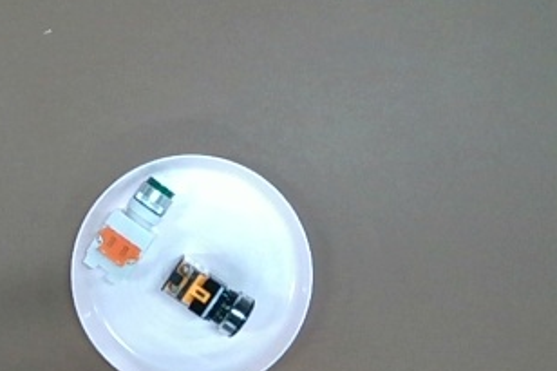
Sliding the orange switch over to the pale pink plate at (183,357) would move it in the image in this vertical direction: down.
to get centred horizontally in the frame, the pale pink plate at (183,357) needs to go right.
